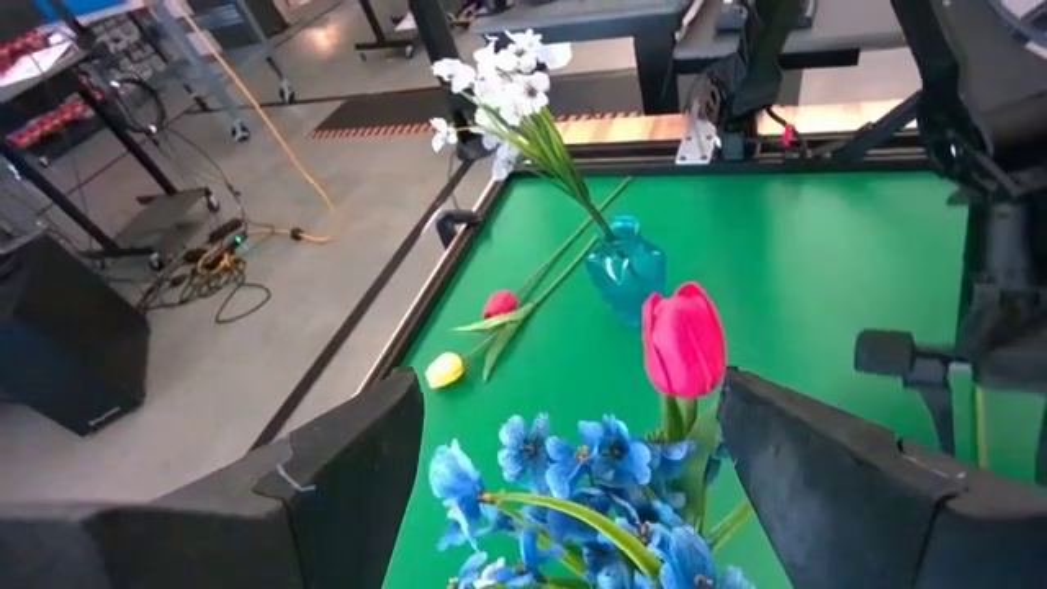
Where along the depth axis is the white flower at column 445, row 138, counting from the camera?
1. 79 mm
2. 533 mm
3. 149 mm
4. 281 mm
2. 533 mm

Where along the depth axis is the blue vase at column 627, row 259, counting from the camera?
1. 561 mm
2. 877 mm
1. 561 mm

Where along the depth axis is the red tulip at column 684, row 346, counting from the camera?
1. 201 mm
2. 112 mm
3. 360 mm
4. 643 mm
1. 201 mm

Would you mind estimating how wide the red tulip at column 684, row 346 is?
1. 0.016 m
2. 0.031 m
2. 0.031 m

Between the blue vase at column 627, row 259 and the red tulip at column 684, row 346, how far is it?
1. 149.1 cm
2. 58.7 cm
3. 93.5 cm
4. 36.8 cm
4. 36.8 cm

